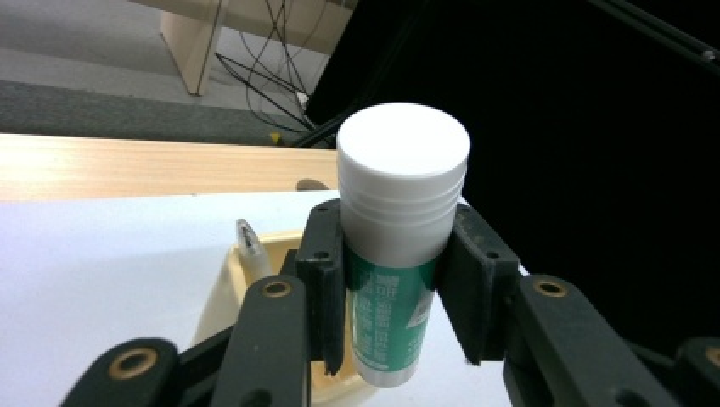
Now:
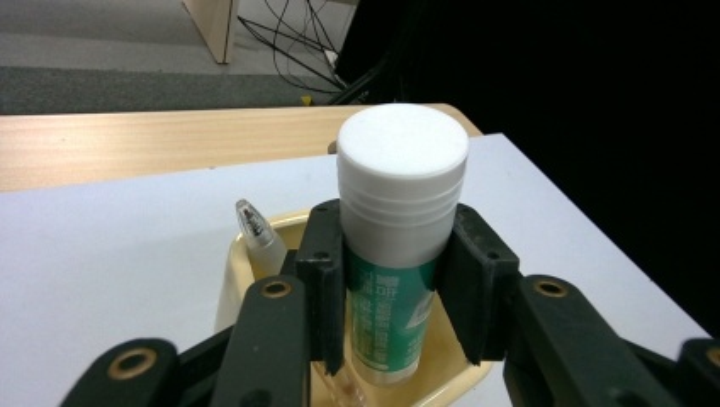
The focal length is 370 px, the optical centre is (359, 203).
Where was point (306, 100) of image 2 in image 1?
[275, 137]
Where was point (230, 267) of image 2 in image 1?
[226, 270]
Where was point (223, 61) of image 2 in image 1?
[196, 92]
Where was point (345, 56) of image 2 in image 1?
[317, 96]
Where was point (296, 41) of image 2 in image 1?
[269, 81]
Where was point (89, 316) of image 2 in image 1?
[78, 316]
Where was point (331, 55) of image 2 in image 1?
[303, 97]
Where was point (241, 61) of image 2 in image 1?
[214, 95]
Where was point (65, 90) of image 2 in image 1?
[27, 105]
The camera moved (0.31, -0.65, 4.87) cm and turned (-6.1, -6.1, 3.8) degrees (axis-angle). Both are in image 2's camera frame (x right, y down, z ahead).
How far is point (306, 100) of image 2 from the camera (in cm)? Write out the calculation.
In image 1: (275, 137)
Lens distortion: small
Corrected for the turn = (275, 137) rotated by (6.1, 6.1, -3.8) degrees = (309, 102)
Disparity in x = 309 − 306 = 3 px, too small to triangulate
Depth ≈ 162.5 cm
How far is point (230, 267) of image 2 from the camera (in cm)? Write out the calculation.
In image 1: (226, 270)
Lens distortion: small
Corrected for the turn = (226, 270) rotated by (6.1, 6.1, -3.8) degrees = (274, 235)
Disparity in x = 274 − 230 = 44 px
Pixels from centre = 274 − 359 = -85 px
Depth = (focal length × move right − pixels from centre × move ahead) ÷ disparity = (370 × 0.31 − (-85) × 4.87) ÷ 44 = (114.7 − (-413.95)) ÷ 44 = 528.65 ÷ 44 = 12.0 cm
